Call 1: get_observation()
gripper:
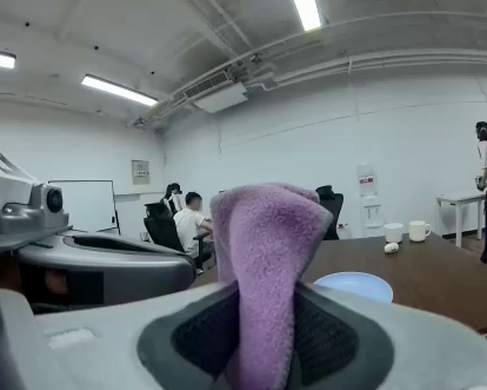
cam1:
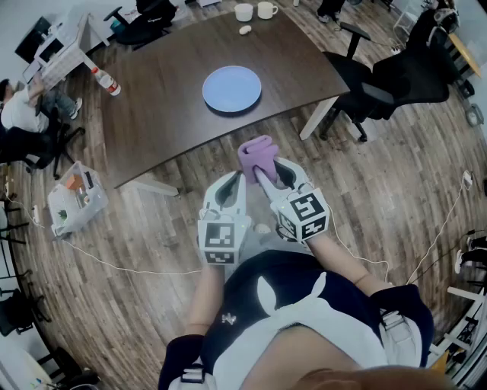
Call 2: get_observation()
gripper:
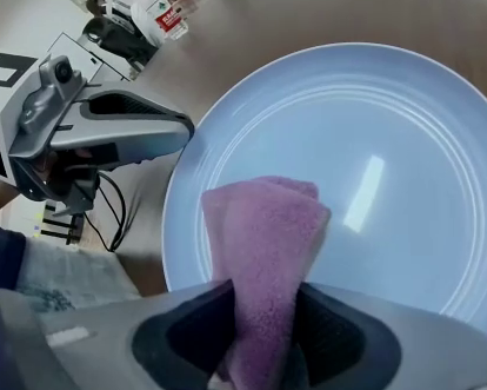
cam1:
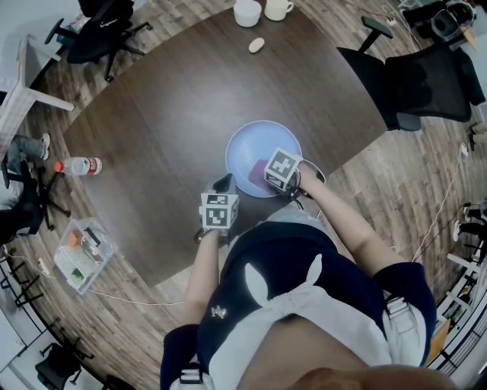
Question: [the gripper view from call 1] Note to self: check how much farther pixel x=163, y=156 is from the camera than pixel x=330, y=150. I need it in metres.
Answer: 2.02 m

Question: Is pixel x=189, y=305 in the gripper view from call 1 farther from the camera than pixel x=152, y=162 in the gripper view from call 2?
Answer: Nope

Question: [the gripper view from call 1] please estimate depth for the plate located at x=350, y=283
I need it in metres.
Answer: 0.54 m

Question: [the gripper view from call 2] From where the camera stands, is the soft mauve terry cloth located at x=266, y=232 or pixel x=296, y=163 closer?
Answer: The soft mauve terry cloth located at x=266, y=232

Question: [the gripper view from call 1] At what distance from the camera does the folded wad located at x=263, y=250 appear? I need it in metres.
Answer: 0.09 m

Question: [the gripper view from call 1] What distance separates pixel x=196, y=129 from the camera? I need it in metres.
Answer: 4.38 m

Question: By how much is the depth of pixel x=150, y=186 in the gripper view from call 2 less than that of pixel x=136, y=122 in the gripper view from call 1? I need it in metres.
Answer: 3.73 m

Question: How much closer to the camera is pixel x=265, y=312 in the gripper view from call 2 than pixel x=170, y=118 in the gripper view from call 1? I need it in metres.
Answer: 4.64 m

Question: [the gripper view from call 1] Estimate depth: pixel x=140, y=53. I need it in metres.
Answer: 2.42 m

